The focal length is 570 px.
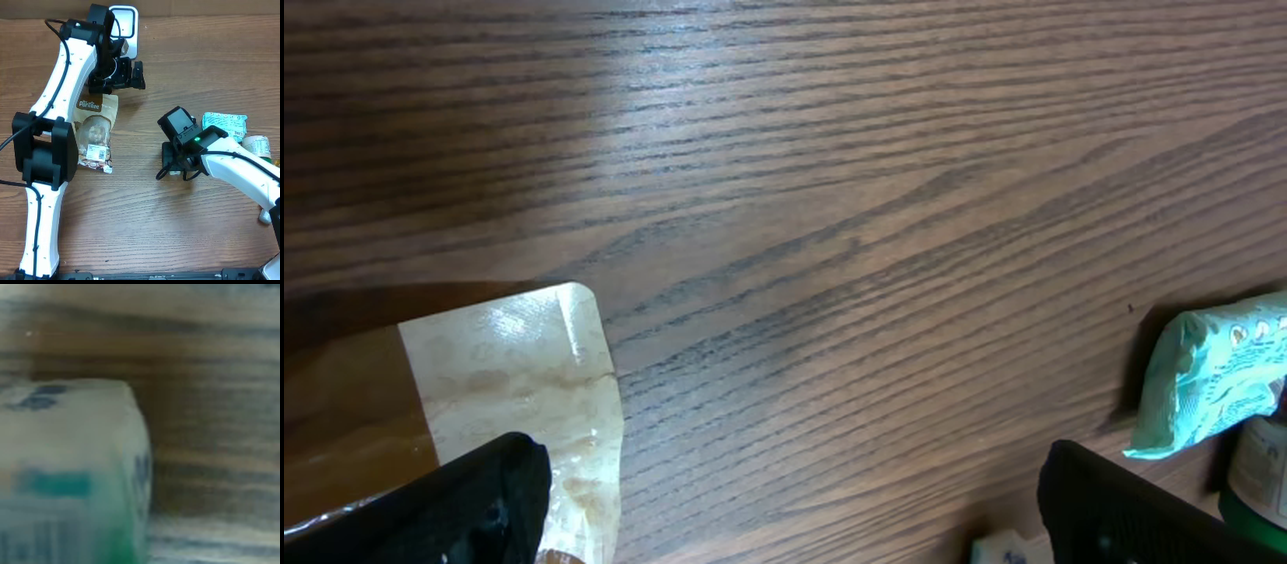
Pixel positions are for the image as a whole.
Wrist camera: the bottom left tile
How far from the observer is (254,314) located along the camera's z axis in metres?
0.114

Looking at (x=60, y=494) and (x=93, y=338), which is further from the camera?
(x=93, y=338)

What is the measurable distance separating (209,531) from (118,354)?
42 mm

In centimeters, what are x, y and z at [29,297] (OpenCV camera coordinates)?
(-2.3, -2.6, 11.3)

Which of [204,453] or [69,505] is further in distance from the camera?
[204,453]

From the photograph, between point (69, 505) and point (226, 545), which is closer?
point (69, 505)

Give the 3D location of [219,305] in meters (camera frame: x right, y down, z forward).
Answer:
(0.015, -0.023, 0.114)

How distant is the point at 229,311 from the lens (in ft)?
0.374

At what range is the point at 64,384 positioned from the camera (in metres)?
0.113

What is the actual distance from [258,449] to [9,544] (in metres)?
0.067

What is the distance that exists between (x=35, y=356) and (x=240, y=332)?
0.041 metres

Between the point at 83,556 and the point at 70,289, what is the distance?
0.205 ft

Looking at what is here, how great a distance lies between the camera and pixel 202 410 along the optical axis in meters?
0.118

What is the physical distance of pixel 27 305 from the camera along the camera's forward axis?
113mm

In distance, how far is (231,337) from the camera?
0.115 metres

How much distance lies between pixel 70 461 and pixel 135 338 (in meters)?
0.054

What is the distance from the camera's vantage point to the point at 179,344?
115 mm

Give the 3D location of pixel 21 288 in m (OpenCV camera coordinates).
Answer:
(-0.024, -0.027, 0.112)

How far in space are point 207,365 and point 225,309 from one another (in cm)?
1.1

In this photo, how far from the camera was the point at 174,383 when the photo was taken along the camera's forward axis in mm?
117

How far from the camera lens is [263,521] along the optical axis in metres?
0.123
